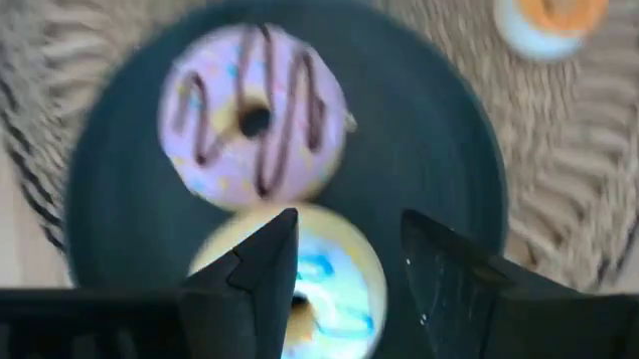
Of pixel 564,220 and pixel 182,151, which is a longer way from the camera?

pixel 564,220

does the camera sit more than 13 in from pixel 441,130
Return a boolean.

False

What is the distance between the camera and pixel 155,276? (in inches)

6.3

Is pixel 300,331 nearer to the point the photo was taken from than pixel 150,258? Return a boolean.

True

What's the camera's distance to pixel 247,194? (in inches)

5.3

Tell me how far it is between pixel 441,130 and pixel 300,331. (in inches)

4.4

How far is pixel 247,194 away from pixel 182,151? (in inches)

1.3

